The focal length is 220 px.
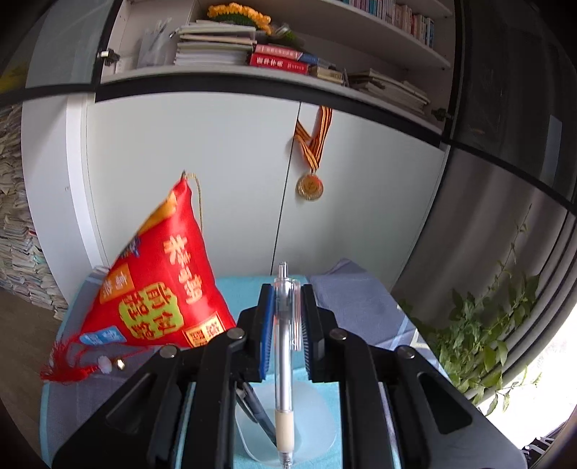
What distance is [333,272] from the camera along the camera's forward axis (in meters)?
0.47

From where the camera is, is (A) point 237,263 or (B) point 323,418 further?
(A) point 237,263

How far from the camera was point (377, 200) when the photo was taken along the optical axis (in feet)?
2.01

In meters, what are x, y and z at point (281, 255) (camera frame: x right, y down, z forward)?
(-0.025, 0.057, 0.634)

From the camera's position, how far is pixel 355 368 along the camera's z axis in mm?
61

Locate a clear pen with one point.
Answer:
(284, 361)

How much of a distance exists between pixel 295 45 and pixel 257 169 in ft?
1.48

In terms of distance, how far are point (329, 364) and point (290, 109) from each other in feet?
1.59

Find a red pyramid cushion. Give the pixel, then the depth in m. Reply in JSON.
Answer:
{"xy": [159, 289], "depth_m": 0.176}

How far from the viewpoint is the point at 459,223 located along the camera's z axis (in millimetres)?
610

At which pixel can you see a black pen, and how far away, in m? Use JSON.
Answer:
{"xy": [256, 408], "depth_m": 0.123}

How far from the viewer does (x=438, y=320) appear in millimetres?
652

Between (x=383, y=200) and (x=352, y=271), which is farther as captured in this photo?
(x=383, y=200)

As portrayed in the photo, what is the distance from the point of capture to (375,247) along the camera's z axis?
0.71m

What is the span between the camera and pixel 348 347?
7.1cm

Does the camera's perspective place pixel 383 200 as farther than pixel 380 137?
Yes

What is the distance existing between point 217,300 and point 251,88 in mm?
425

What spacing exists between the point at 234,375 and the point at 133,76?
0.58m

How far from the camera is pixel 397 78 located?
687 mm

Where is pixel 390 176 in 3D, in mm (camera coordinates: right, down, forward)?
(291, -170, 579)

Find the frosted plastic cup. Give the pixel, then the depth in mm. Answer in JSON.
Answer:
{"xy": [314, 415], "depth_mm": 189}

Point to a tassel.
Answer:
(69, 368)
